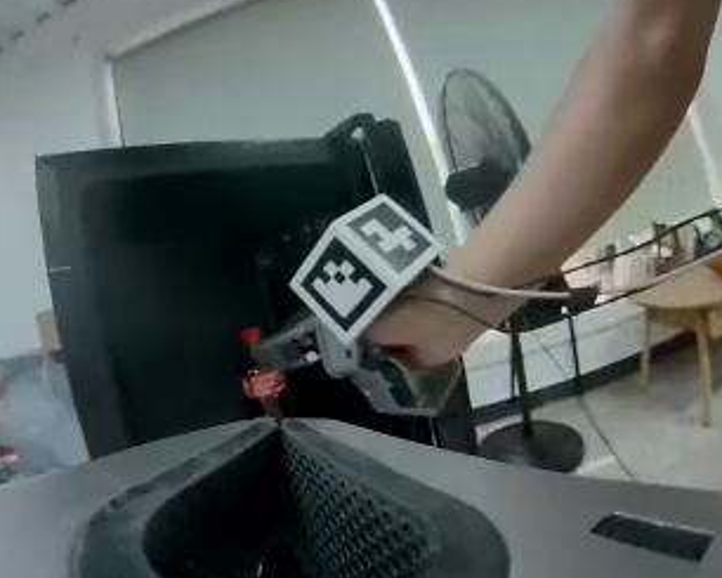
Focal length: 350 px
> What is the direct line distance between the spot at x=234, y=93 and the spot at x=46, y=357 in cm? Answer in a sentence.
Between the spot at x=234, y=93 and the spot at x=46, y=357, the distance is 180 centimetres.
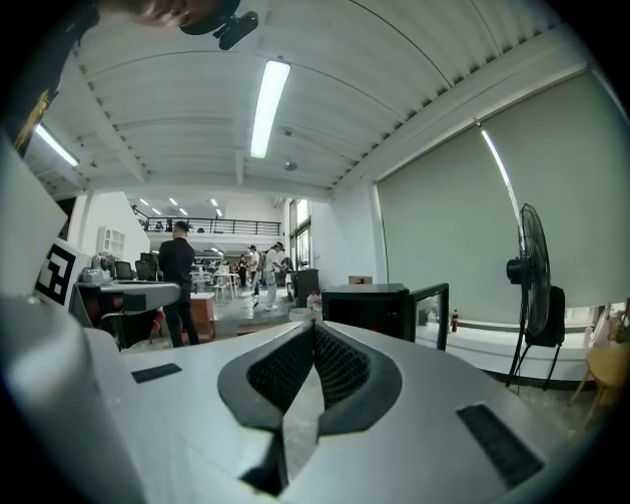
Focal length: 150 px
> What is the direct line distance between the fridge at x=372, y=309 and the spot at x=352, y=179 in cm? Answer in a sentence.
Between the fridge at x=372, y=309 and the spot at x=352, y=179, the distance is 270 centimetres.
